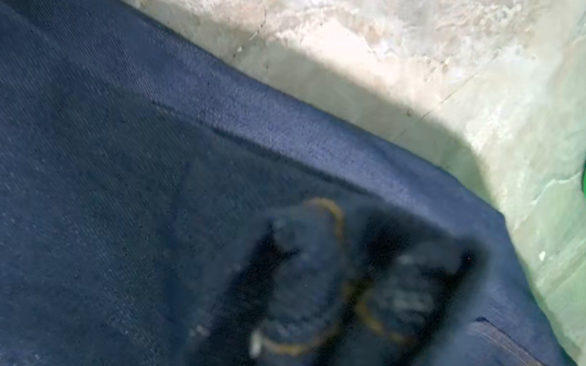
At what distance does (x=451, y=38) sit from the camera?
0.294 meters

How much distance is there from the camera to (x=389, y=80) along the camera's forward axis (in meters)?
0.273

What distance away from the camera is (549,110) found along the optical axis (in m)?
0.366

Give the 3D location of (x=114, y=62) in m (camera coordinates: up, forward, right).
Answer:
(0.042, 0.169, -0.067)

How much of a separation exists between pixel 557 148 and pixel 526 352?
5.50 inches

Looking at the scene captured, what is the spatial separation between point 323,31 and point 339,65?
0.060ft

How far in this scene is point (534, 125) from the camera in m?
0.360

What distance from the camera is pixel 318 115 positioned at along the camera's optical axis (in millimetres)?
221

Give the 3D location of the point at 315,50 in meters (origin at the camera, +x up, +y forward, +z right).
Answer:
(0.057, 0.240, 0.007)

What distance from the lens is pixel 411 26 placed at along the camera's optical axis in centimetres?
27.4

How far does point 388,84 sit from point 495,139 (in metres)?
0.105

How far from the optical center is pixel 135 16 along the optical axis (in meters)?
0.174

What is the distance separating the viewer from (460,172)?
328 mm

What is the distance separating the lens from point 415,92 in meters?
0.287

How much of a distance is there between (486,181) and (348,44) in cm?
15.3

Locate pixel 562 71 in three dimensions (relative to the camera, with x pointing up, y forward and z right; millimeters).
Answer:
(63, 362, 170)

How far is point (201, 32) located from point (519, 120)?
23.6 centimetres
